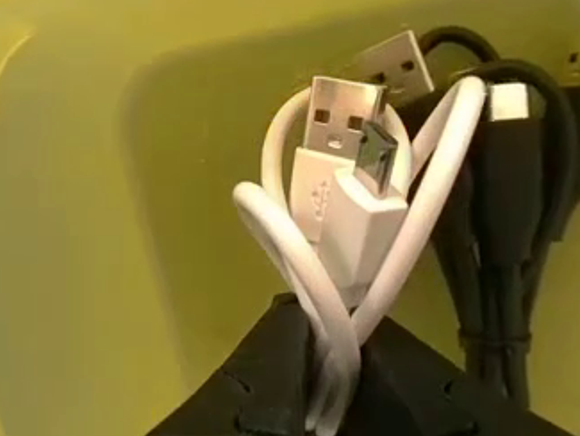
the spot at pixel x=143, y=352 distance from lens ... 6.0 in.
sensor-to-spot at pixel x=459, y=176 distance ... 4.8 in.
estimated depth of the spot at pixel x=425, y=93 ... 4.8 in.
Euclidean distance the spot at pixel x=143, y=352 to the spot at pixel x=150, y=54 ... 3.0 in.
the spot at pixel x=406, y=25 distance from viewpoint ... 5.4 in.
